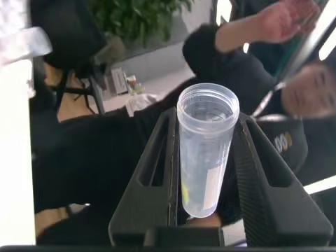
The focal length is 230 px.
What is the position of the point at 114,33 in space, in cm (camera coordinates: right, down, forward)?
(-63.1, -109.6, 277.4)

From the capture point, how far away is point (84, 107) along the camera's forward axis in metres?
3.138

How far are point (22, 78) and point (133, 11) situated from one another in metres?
2.503

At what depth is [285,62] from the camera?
3960 mm

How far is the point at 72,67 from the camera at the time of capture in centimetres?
113.6

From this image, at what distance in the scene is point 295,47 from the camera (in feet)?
12.097

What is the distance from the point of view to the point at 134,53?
125.89 inches

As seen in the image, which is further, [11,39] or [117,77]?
[117,77]

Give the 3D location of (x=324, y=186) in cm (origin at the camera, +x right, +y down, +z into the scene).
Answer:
(260.6, 100.6, 352.1)

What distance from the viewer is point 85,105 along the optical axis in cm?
319.9

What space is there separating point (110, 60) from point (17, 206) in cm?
264.4

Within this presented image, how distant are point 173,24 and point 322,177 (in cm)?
345.1

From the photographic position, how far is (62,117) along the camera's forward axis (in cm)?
233.7

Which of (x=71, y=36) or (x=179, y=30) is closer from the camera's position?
(x=71, y=36)

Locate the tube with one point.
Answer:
[206,148]

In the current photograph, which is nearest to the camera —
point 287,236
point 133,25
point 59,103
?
point 287,236

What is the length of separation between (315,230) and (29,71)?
0.553 meters

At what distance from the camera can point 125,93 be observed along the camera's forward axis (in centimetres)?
317.3
